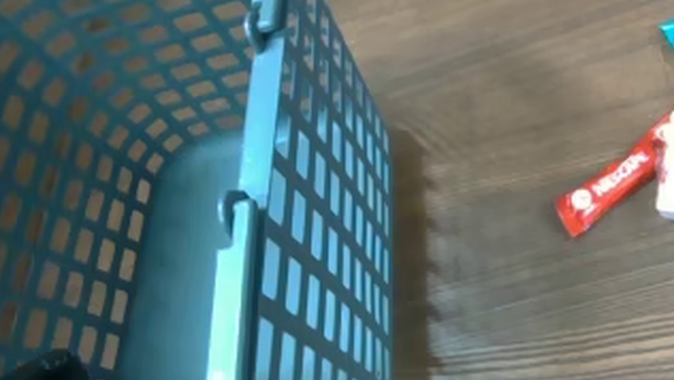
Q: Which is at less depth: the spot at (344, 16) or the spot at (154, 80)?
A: the spot at (154, 80)
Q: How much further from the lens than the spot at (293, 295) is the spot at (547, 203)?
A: around 19 centimetres
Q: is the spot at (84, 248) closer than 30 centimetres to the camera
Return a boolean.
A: false
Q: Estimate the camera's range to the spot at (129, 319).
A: around 63 centimetres
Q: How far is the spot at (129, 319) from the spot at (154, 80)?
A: around 21 centimetres
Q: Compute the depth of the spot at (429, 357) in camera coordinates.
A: around 51 centimetres
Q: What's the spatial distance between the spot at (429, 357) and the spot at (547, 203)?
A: around 15 centimetres
